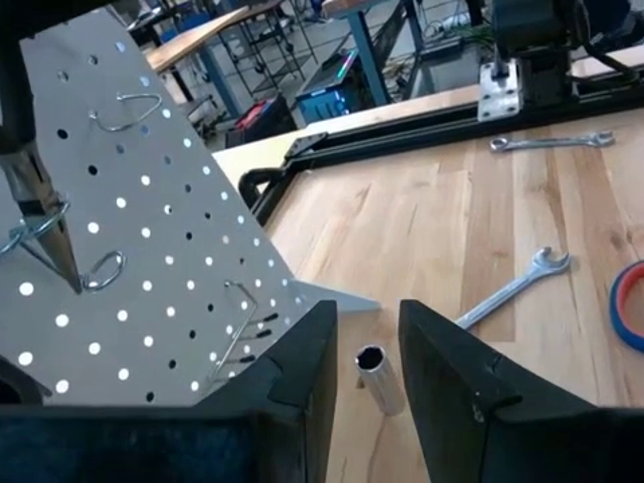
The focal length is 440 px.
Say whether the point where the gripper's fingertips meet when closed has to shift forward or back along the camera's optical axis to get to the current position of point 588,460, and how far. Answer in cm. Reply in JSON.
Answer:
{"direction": "back", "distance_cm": 7.0}

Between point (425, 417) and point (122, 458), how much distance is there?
6.2cm

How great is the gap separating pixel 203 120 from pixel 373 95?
2350 mm

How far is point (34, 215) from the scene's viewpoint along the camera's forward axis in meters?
0.194

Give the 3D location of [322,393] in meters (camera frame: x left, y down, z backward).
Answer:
(0.000, 0.025, -0.070)

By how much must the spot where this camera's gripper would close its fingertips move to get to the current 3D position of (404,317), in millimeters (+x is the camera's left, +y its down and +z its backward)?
(-6, -3, 11)

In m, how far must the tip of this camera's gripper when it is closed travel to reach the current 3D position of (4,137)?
0.163

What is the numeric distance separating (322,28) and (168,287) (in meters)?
4.349

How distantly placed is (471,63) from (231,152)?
1.908 m

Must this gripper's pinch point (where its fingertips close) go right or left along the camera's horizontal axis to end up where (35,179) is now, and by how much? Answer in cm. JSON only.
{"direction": "left", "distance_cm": 13.5}

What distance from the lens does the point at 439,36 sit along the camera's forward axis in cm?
278.4

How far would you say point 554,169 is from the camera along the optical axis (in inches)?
17.77

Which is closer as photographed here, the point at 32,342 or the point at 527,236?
the point at 32,342

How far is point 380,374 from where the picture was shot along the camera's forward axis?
0.285 metres

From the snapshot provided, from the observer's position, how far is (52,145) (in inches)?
8.66

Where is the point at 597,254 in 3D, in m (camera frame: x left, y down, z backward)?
(-0.226, 0.010, -0.347)

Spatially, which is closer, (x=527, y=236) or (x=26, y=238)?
(x=26, y=238)

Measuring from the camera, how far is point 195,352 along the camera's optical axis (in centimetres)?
27.0

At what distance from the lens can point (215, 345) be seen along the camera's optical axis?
0.285 m

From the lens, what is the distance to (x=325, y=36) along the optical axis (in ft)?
13.154

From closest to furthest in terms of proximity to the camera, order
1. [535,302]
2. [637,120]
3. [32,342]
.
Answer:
[32,342], [535,302], [637,120]

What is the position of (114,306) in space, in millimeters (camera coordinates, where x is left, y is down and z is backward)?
(109, 34, -230)

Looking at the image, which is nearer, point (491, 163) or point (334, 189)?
point (491, 163)

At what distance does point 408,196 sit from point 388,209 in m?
0.030

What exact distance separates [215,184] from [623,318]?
0.303m

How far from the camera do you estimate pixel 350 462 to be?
29.5 cm

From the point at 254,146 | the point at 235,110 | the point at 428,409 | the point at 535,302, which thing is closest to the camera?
the point at 428,409
